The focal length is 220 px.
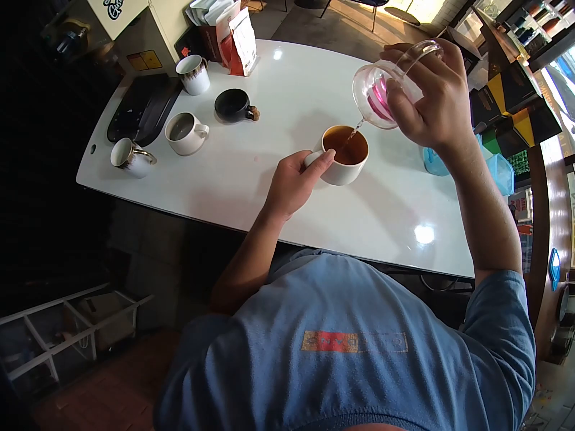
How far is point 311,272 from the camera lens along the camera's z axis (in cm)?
32.7

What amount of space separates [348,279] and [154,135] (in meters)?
0.564

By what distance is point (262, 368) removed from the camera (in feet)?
0.523

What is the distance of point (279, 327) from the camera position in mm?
206

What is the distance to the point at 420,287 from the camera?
134.5 cm

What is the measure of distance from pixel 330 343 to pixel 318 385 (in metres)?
0.047

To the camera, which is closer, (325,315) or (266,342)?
(266,342)

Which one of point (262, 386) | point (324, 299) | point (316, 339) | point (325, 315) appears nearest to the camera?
point (262, 386)

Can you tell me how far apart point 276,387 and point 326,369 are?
1.79 inches

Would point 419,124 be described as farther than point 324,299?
No

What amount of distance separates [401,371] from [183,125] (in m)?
0.605

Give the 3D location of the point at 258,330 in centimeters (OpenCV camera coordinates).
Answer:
(-3.1, 11.7, 20.2)

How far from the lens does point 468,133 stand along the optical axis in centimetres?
15.9

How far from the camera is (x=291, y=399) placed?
0.130 m

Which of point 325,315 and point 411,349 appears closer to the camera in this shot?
point 411,349

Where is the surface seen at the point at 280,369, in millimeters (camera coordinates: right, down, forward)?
(-10, 133, 158)

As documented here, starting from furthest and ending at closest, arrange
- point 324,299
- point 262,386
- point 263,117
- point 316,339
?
point 263,117, point 324,299, point 316,339, point 262,386

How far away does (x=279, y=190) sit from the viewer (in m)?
0.315

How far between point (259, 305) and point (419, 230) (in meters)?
0.432

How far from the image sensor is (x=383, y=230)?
47.8 cm

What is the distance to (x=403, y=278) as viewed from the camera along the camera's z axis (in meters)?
1.475

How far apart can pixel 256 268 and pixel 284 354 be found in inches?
7.26

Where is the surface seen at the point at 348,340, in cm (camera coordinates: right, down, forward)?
(5.6, 12.0, 18.2)
